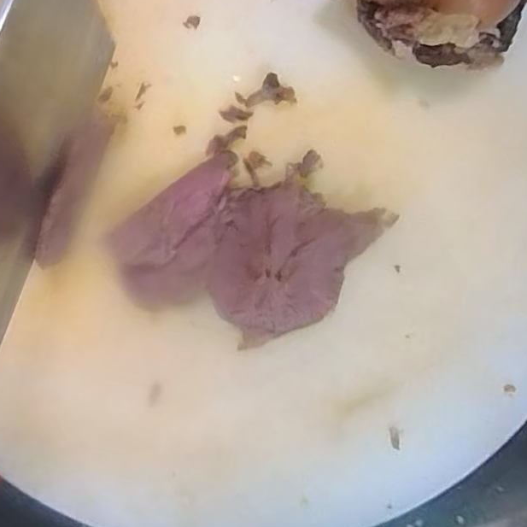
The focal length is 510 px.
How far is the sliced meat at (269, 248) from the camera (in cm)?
23.6
